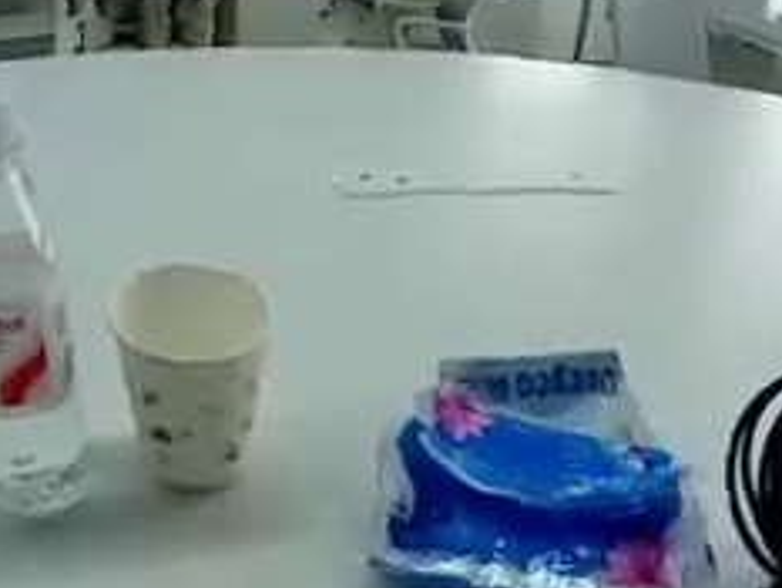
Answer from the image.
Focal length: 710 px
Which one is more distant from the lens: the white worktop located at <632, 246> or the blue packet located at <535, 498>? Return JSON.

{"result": "white worktop"}

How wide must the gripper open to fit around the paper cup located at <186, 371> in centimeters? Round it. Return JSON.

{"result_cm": 6}

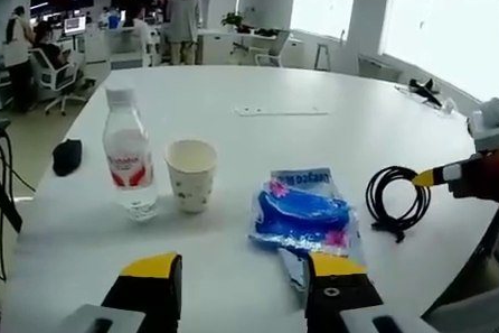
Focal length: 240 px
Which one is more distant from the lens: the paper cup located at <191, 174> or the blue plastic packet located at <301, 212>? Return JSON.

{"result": "blue plastic packet"}

